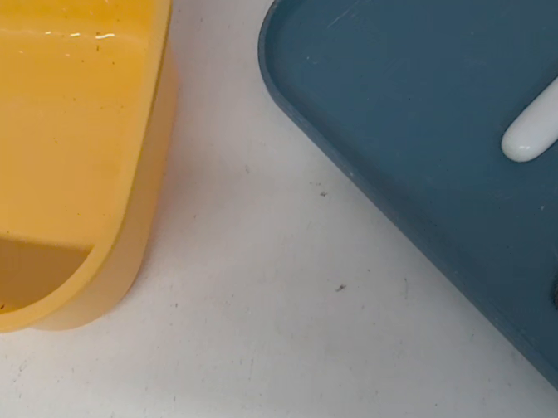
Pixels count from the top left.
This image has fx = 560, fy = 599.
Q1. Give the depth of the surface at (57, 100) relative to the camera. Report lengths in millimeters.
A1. 264 mm

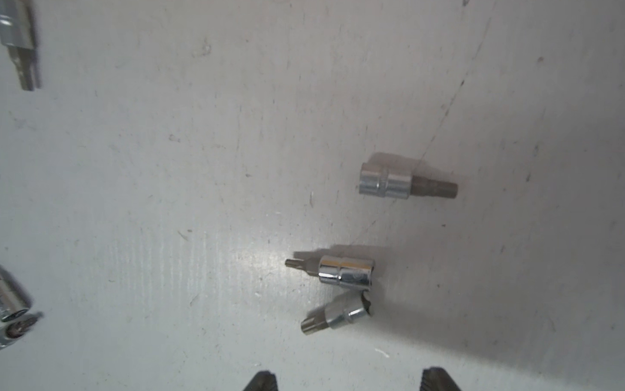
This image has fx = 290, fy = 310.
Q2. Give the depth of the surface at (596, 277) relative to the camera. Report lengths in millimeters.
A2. 96 mm

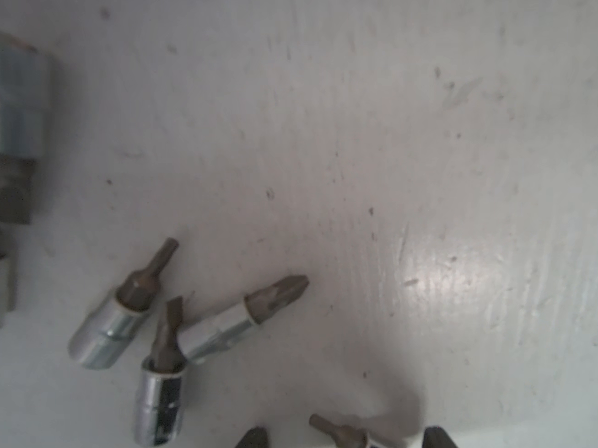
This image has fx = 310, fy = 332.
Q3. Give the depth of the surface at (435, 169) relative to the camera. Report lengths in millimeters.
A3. 73 mm

